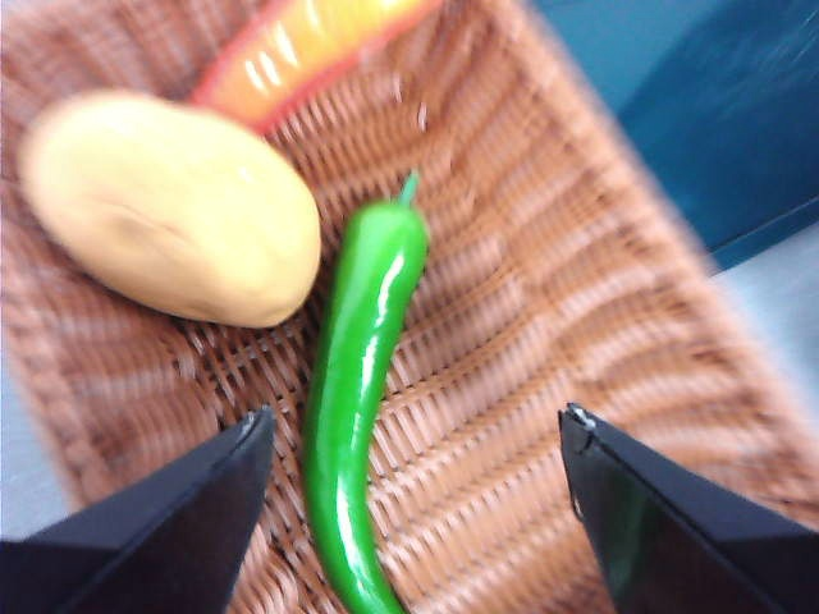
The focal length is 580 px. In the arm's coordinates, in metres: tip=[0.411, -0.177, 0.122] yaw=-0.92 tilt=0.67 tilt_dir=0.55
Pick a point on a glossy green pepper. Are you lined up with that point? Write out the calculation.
Glossy green pepper: pixel (360, 385)
Where the gripper would land if lowered straight down: (399, 453)
Gap right in the picture ≈ -0.016 m
Gap up in the picture ≈ 0.022 m
Picture right, in the arm's axes = (cos(yaw), sin(yaw)) = (cos(-0.92), sin(-0.92)) = (0.606, -0.796)
Picture up, in the arm's axes = (-sin(yaw), cos(yaw)) = (0.796, 0.606)
Move = gap right × picture right + gap up × picture up = -0.016 × (0.606, -0.796) + 0.022 × (0.796, 0.606) = (0.008, 0.026) m
Target = tip + move = (0.411, -0.177) + (0.008, 0.026) = (0.419, -0.151) m
Distance to move = √(0.008² + 0.026²) = 0.027 m
Lined up (within 0.02 m)? 0.027 ≥ 0.02, so no
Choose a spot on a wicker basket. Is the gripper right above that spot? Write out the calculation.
Wicker basket: pixel (538, 321)
Where the gripper would land if lowered straight down: (399, 453)
Gap right in the picture ≈ 0.058 m
Gap up in the picture ≈ 0.055 m
Picture right, in the arm's axes = (cos(yaw), sin(yaw)) = (cos(-0.92), sin(-0.92)) = (0.606, -0.796)
Picture up, in the arm's axes = (-sin(yaw), cos(yaw)) = (0.796, 0.606)
Move = gap right × picture right + gap up × picture up = 0.058 × (0.606, -0.796) + 0.055 × (0.796, 0.606) = (0.079, -0.013) m
Target = tip + move = (0.411, -0.177) + (0.079, -0.013) = (0.490, -0.190) m
Distance to move = √(0.079² + (-0.013)²) = 0.080 m
Lined up (within 0.02 m)? 0.080 ≥ 0.02, so no
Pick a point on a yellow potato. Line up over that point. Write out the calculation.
Yellow potato: pixel (168, 211)
Where the gripper would land if lowered straight down: (399, 453)
Gap right in the picture ≈ -0.075 m
Gap up in the picture ≈ 0.068 m
Picture right, in the arm's axes = (cos(yaw), sin(yaw)) = (cos(-0.92), sin(-0.92)) = (0.606, -0.796)
Picture up, in the arm's axes = (-sin(yaw), cos(yaw)) = (0.796, 0.606)
Move = gap right × picture right + gap up × picture up = -0.075 × (0.606, -0.796) + 0.068 × (0.796, 0.606) = (0.009, 0.101) m
Target = tip + move = (0.411, -0.177) + (0.009, 0.101) = (0.420, -0.076) m
Distance to move = √(0.009² + 0.101²) = 0.101 m
Lined up before moving (within 0.02 m)? 0.101 ≥ 0.02, so no
